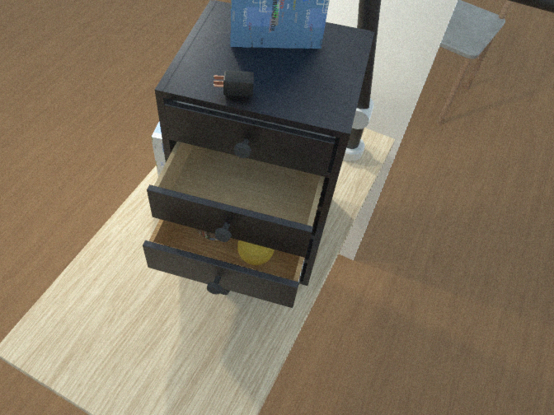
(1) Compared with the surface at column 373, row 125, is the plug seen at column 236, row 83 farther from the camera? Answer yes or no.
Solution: no
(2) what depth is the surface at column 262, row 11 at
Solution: 0.809 metres
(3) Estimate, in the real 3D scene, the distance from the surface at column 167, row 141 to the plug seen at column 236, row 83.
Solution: 0.185 metres
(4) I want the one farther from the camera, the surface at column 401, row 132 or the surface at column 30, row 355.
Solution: the surface at column 401, row 132
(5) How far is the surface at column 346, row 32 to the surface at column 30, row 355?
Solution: 0.894 metres
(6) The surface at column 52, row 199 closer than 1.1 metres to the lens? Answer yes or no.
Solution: no
